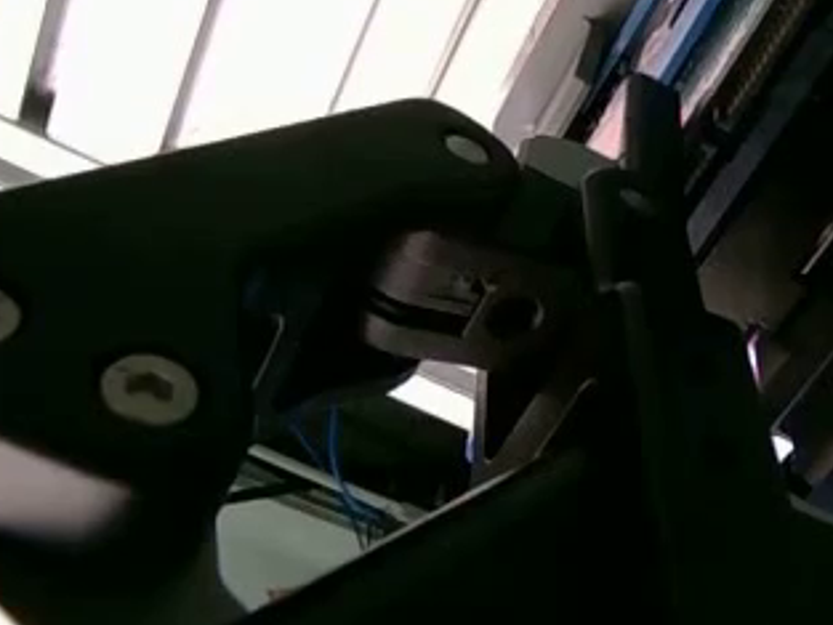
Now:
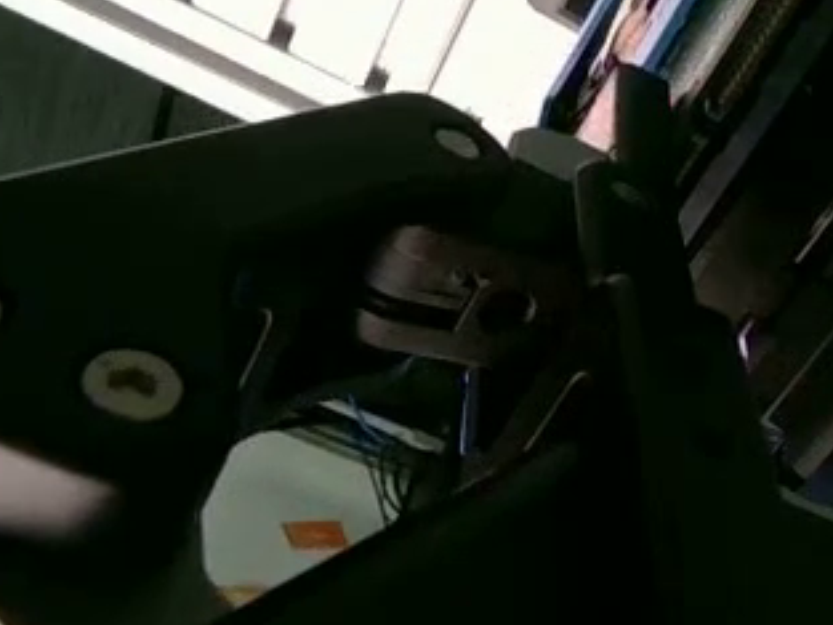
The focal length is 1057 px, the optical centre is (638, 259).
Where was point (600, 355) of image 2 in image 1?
on the gripper
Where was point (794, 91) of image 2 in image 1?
moved
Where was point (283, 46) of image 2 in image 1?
hidden
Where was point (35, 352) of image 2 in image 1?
on the gripper
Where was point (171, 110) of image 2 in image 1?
hidden
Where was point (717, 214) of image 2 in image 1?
moved
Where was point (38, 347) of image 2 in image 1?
on the gripper
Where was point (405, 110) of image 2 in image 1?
on the gripper
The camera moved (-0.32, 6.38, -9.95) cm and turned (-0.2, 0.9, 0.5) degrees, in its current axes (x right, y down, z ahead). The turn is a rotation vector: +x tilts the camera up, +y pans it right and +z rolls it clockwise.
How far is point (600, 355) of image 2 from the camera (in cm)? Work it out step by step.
Same point in image 1: it moves with the camera, so can't triangulate
Depth by eye ≈ 9.4 cm
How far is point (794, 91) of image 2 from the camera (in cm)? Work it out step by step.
Same point in image 1: it moved, so can't triangulate
Depth by eye ≈ 13.3 cm
